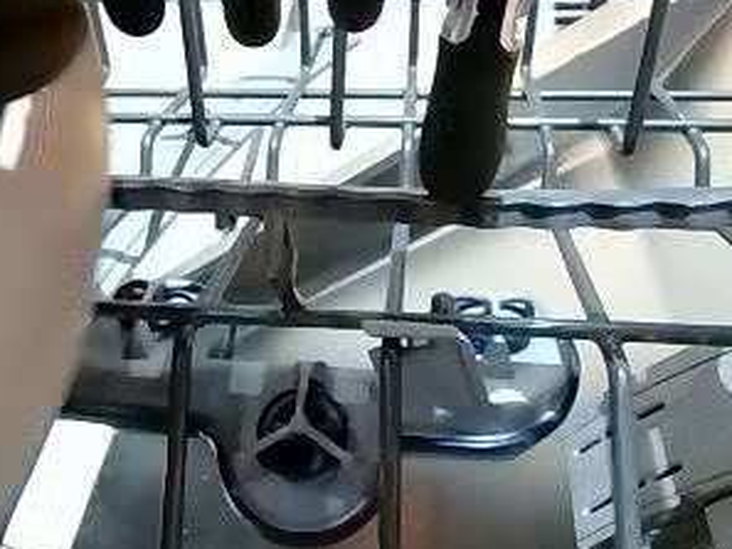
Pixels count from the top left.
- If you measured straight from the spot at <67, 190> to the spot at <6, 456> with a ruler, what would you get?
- roughly 1.4 in
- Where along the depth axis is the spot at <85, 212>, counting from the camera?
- roughly 4.0 in
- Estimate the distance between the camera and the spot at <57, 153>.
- roughly 3.6 in
